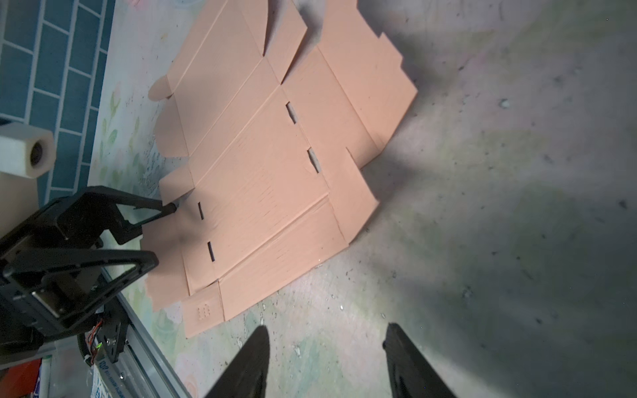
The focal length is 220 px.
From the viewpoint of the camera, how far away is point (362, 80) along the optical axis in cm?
14.2

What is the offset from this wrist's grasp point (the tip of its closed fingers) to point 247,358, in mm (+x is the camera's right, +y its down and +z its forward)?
(-25, -4, -20)

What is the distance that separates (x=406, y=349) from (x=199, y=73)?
1.057 ft

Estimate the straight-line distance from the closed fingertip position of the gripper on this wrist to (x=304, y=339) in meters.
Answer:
0.081

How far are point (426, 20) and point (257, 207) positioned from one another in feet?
0.555

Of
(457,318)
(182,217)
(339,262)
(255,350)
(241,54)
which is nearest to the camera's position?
(255,350)

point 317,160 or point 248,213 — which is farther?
point 248,213

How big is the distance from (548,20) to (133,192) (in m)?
0.481

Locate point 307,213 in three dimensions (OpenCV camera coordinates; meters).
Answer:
(-0.012, 0.004, 0.167)

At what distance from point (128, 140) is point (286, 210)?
1.245 feet

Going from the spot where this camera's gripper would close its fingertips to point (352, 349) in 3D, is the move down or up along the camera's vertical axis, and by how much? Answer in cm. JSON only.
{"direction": "down", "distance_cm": 3.4}

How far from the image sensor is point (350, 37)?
14.5 cm

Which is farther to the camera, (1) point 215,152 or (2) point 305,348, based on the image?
(1) point 215,152

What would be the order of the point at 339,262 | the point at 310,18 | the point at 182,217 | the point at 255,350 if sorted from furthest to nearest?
the point at 182,217
the point at 310,18
the point at 339,262
the point at 255,350

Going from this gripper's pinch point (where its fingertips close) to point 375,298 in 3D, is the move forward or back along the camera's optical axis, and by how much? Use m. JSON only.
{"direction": "forward", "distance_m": 0.044}

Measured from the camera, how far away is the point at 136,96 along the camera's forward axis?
1.227 feet

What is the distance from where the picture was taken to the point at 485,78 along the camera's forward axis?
0.115m

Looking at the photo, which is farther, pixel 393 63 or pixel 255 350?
pixel 393 63

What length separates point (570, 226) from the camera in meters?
0.095

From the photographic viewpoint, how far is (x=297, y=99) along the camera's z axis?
180 millimetres

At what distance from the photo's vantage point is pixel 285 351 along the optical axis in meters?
0.172

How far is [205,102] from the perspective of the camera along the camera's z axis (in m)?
0.254

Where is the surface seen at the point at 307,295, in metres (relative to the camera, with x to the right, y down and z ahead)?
(-0.012, 0.060, 0.165)

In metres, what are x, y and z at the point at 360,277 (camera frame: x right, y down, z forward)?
(0.023, 0.041, 0.144)

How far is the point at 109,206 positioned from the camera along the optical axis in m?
0.246

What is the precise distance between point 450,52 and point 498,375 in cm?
15.5

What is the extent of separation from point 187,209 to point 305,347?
0.197 m
